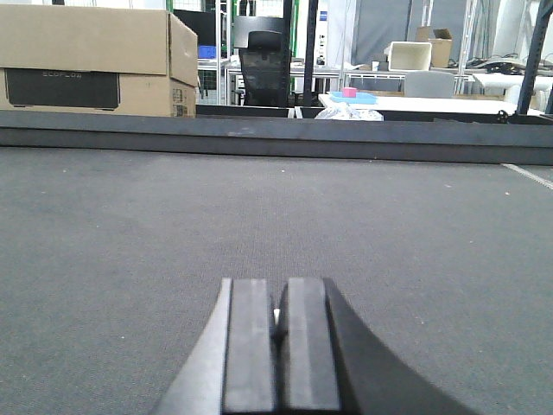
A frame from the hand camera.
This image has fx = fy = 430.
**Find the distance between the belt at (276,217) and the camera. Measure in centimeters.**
60.6 centimeters

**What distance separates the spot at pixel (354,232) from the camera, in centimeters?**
56.7 centimeters

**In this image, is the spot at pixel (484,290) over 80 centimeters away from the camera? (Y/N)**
N

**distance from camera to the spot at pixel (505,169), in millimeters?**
885 millimeters

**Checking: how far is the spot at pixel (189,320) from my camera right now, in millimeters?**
372 millimeters

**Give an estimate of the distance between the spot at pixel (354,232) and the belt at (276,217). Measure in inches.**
4.4 inches

